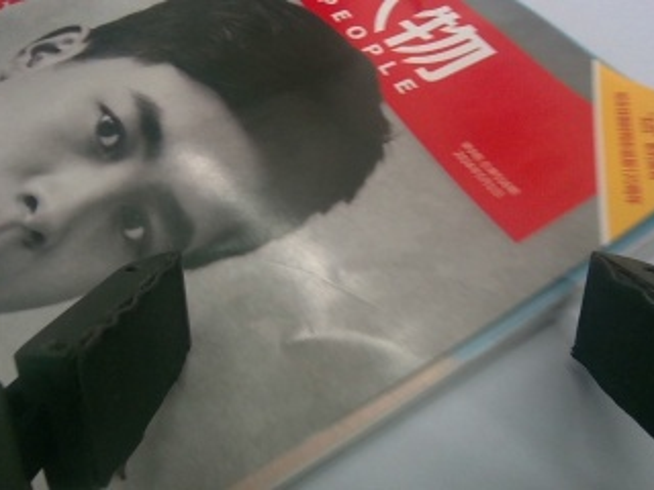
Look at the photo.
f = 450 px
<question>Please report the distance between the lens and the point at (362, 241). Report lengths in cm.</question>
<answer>The point at (362, 241) sits about 11.4 cm away.</answer>
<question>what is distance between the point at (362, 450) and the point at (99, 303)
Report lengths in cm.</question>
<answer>approx 5.9 cm</answer>
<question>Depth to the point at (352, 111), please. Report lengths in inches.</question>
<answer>Around 5.3 in.</answer>
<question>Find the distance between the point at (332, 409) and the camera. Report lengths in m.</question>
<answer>Looks like 0.096 m.</answer>
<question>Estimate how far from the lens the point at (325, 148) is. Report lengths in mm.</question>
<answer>129 mm.</answer>
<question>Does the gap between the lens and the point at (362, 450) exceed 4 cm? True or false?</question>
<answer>true</answer>
